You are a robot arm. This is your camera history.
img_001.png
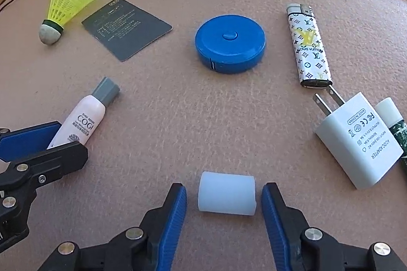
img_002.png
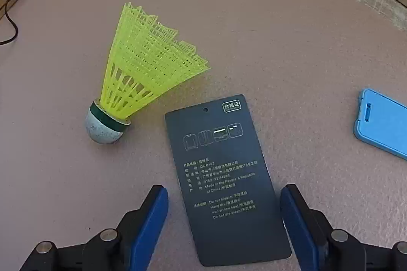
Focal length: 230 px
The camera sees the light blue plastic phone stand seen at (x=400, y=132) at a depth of 12 centimetres.
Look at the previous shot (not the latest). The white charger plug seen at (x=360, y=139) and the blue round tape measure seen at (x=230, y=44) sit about 10 centimetres from each other.
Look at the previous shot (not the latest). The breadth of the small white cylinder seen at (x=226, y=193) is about 3 centimetres.
